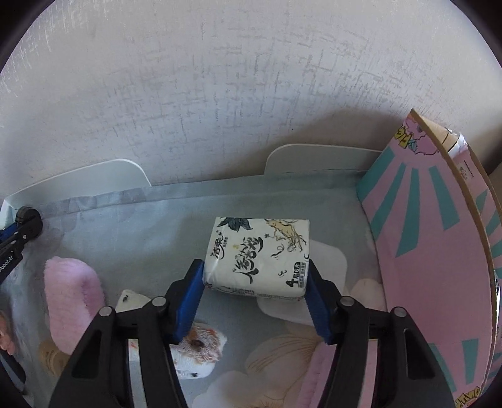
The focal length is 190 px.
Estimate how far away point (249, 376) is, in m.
0.094
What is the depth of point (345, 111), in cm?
11.2
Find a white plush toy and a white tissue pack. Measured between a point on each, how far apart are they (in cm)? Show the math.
White plush toy: at (201, 348), depth ≈ 8.1 cm
White tissue pack: at (257, 256), depth ≈ 10.3 cm
Difference across the image ≈ 5.6 cm
Depth difference = 10.3 - 8.1 = 2.2 cm
Distance = sqrt(difference across the image^2 + depth difference^2) = sqrt(5.6^2 + 2.2^2) = 6.0 cm
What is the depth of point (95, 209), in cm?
13.7
